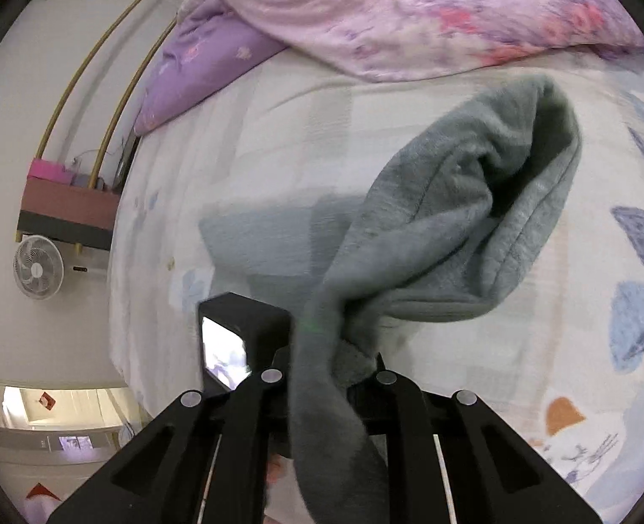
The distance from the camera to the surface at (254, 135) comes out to 40 centimetres.
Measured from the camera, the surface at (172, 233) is 51 centimetres away.
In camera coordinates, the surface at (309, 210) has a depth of 32 centimetres.
